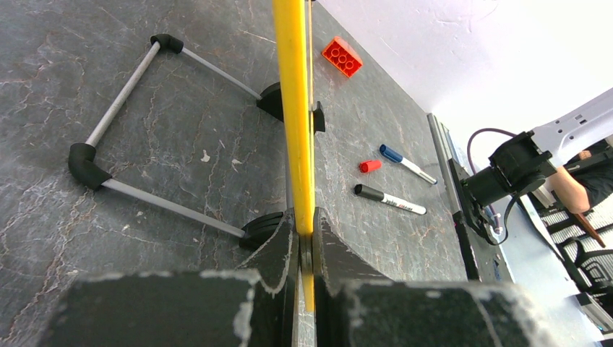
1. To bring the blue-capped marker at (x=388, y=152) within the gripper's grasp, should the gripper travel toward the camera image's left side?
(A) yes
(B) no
B
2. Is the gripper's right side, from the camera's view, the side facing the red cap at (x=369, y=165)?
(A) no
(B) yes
B
